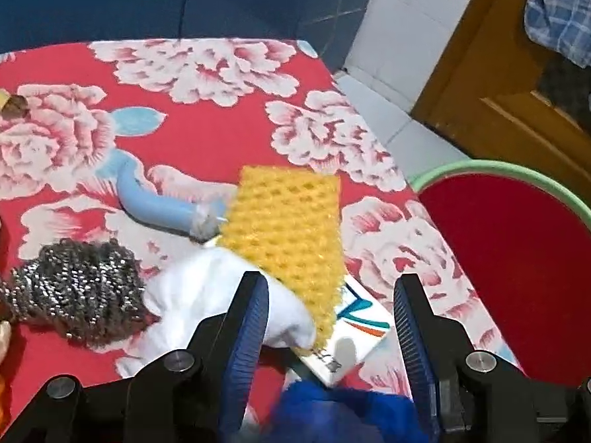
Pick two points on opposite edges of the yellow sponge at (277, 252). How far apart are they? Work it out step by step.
True size: about 5.6 cm
Opposite edges: (219, 241), (345, 266)
Apparent size = sqrt((345 - 219)^2 + (266 - 241)^2) = 128 px
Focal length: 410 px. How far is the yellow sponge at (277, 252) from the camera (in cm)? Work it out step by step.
Depth = focal length * true size / apparent size = 410 * 5.6 / 128 = 17.9 cm
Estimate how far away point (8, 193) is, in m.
0.178
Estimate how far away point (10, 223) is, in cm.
16.8
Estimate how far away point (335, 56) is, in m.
1.321
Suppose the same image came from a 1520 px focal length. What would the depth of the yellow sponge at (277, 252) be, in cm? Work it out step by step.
Depth = focal length * true size / apparent size = 1520 * 5.6 / 128 = 66.5 cm
